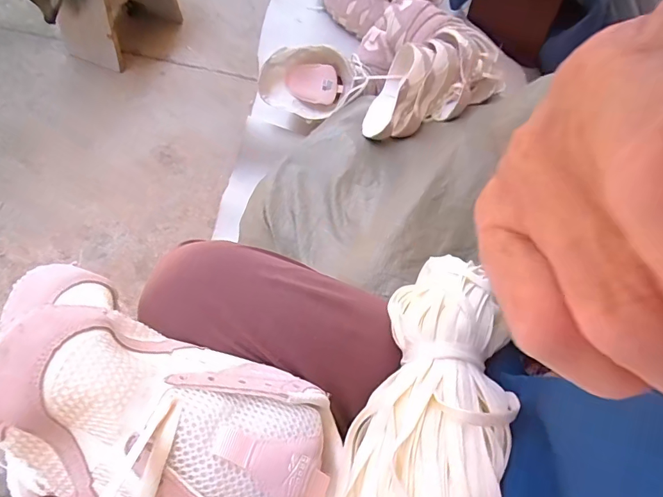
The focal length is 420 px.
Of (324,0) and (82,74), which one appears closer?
(82,74)

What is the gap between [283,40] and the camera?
137.0 cm

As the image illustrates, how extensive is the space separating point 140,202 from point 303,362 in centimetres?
76.4

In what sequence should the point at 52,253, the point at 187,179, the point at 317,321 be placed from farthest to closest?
the point at 187,179
the point at 52,253
the point at 317,321

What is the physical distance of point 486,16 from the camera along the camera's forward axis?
1.376 m

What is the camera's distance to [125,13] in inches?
52.53

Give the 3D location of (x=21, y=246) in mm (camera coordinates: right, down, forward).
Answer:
(-614, -3, 835)

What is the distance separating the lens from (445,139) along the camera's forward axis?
739 mm

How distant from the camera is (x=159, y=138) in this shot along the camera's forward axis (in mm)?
1041

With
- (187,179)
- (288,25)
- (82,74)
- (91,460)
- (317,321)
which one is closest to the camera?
(91,460)

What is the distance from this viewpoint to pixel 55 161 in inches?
37.63

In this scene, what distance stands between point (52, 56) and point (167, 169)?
630mm

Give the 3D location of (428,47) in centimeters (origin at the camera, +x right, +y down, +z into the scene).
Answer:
(18.6, -38.6, 80.8)

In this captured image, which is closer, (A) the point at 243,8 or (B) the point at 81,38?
(B) the point at 81,38

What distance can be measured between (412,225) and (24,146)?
3.023ft

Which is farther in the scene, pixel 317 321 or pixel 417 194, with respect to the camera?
pixel 417 194

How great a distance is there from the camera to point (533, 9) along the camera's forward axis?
1.273m

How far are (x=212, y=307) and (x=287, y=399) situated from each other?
0.081m

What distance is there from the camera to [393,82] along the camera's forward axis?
91.8cm

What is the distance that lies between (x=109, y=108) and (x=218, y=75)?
1.014 feet

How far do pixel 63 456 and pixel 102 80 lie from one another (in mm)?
1177

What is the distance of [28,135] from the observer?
3.256 ft

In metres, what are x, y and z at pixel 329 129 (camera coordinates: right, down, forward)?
(-0.004, -0.228, 0.805)
